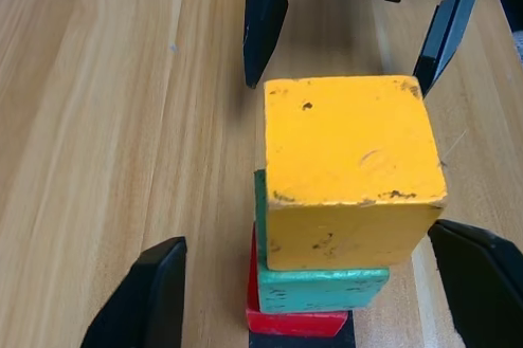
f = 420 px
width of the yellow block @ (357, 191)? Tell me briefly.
Around 1.5 inches across.

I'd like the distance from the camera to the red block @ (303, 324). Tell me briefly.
6.8 inches, roughly.

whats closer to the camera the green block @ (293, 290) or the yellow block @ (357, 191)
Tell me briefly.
the yellow block

